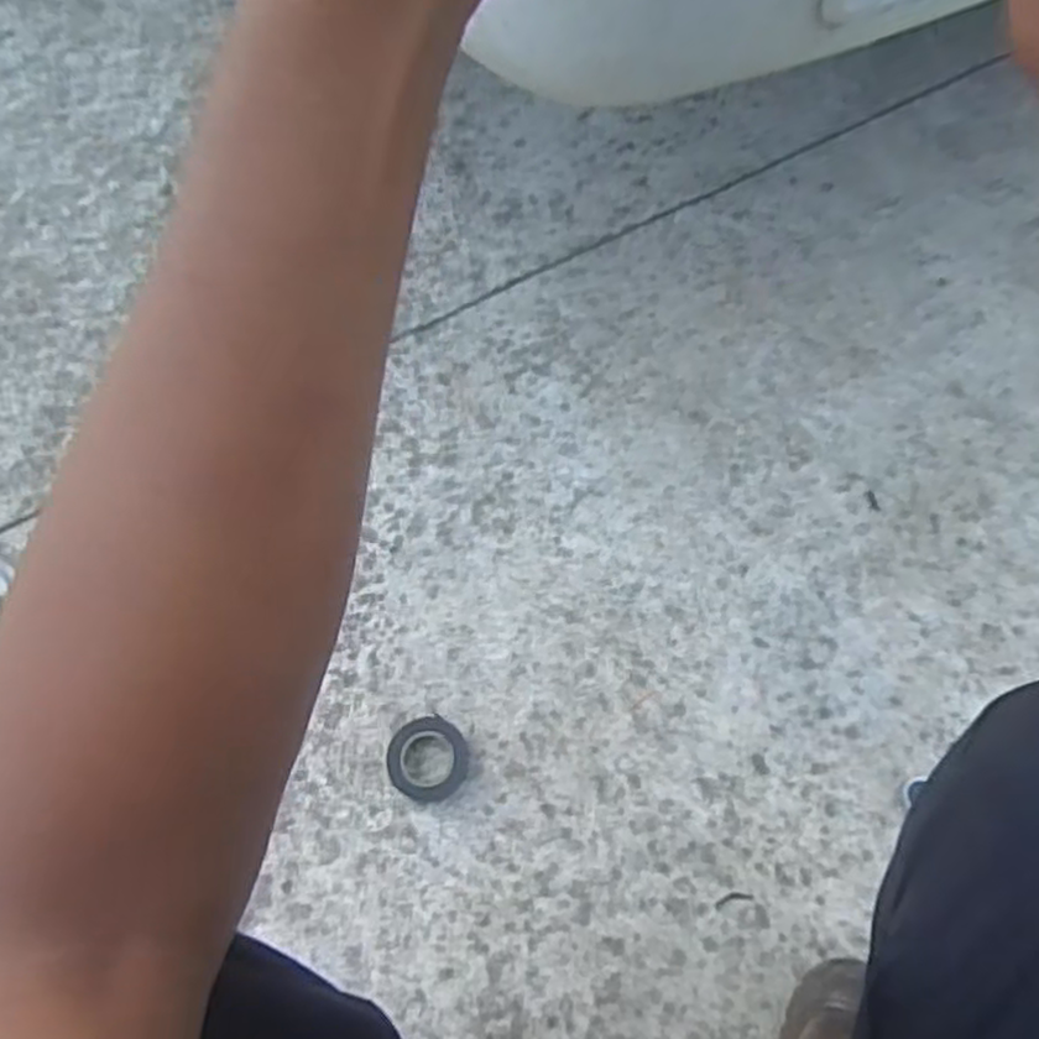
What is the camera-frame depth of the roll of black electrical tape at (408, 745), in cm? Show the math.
Edge pixels: (427, 716), (427, 804)
True size parallel to the image plane ≈ 6.5 cm
Size in the image = 804 - 716 = 88 px
Focal length ≈ 870 px
Depth = focal length × true size / size in the image = 870 × 6.5 / 88 = 64.3 cm
